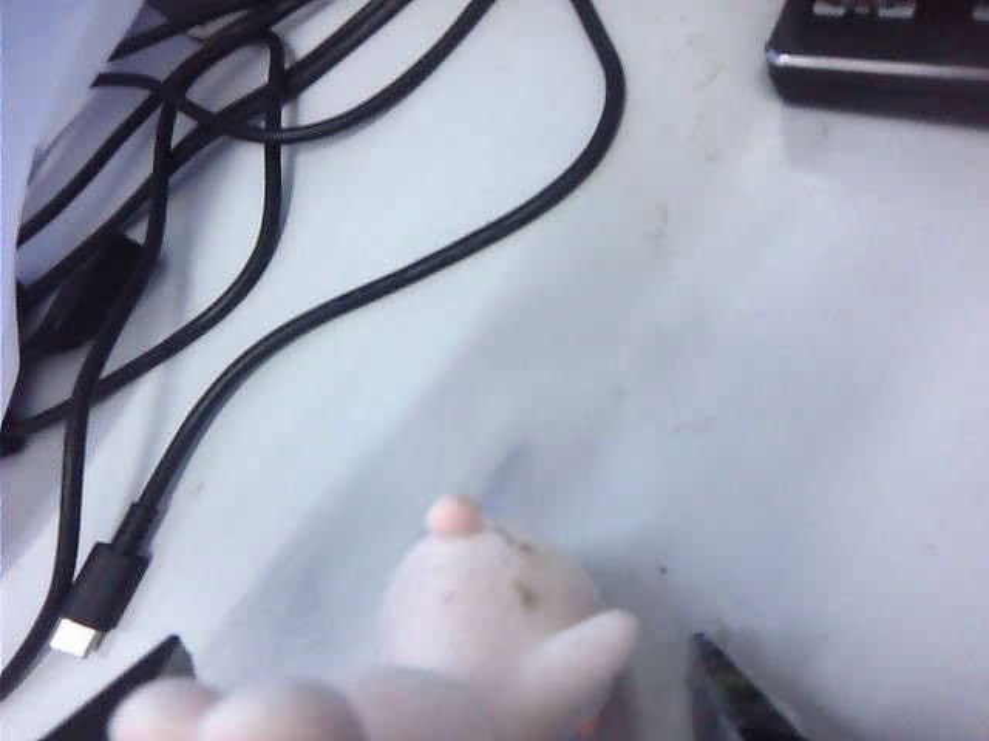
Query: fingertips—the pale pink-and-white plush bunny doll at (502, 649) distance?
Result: The fingertips are 1.5 centimeters from the pale pink-and-white plush bunny doll at (502, 649).
